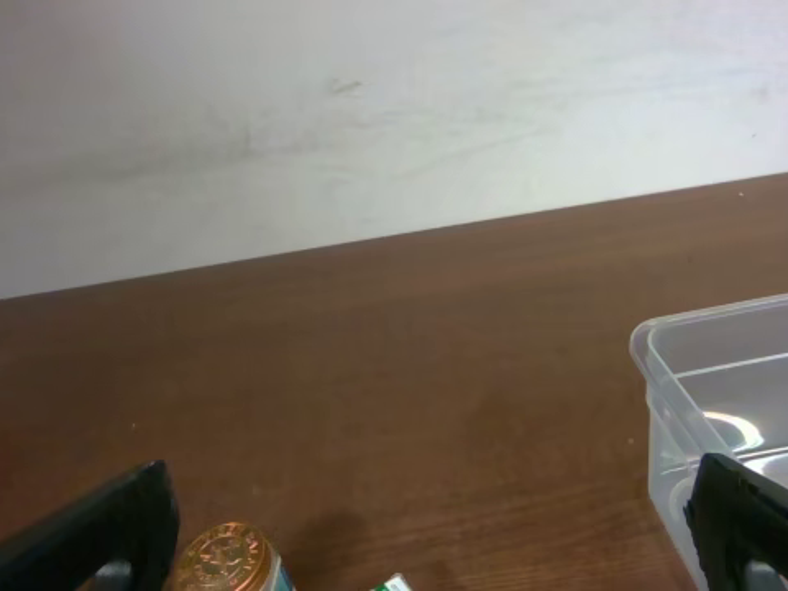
In your own frame, how far and which ways do you need to move to touch the gold lid? Roughly is fine. Write numbers in words.
Eighty-nine millimetres to the left, one hundred twenty-seven millimetres down, eighty-two millimetres forward
